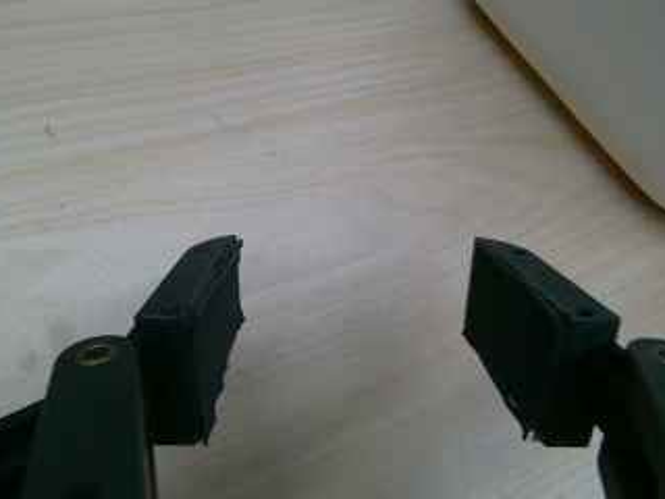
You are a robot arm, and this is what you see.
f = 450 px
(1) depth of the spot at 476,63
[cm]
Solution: Somewhere near 18.7 centimeters.
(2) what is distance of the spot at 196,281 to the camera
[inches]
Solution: 3.1 inches or so.
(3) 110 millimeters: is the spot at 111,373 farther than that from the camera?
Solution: No
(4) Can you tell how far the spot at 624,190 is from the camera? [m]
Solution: Somewhere near 0.166 meters.
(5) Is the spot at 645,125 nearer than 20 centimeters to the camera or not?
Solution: Yes
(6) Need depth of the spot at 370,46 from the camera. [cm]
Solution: Roughly 18.1 centimeters.
